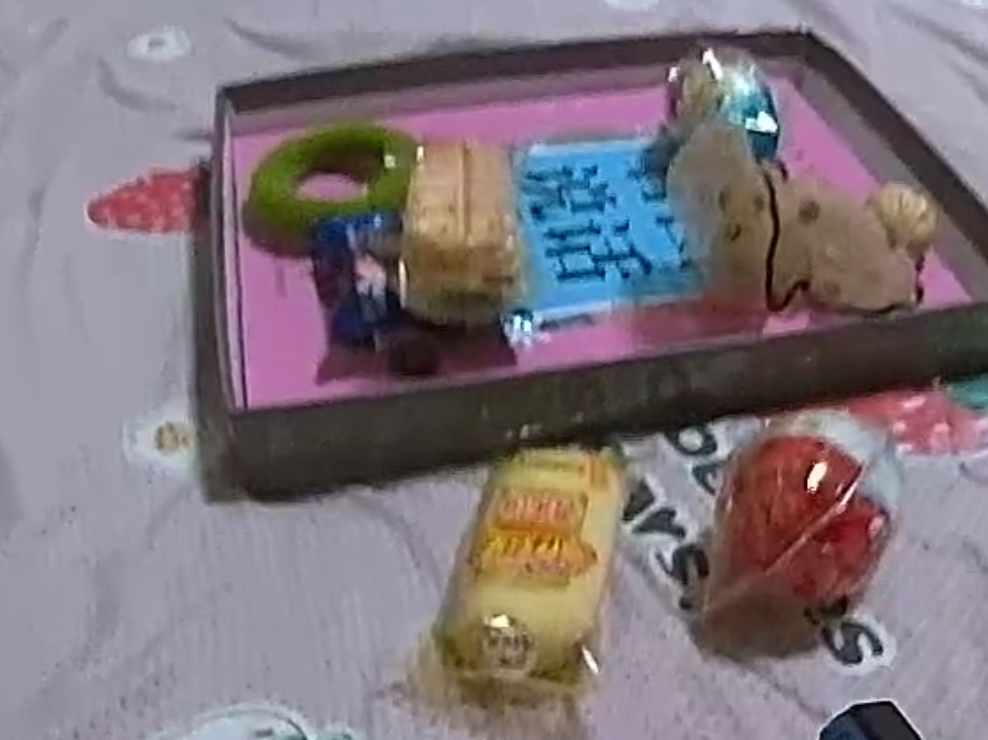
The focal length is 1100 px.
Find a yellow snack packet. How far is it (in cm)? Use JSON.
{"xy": [533, 567], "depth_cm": 29.1}
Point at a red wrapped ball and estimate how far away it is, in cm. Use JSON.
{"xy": [797, 524], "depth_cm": 27.2}
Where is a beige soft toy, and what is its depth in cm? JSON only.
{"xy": [849, 241], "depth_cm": 34.6}
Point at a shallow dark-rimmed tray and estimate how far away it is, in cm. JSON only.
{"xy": [609, 415], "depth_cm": 36.1}
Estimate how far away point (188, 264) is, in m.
0.45
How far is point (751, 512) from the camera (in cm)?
28.2
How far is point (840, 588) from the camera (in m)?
0.28
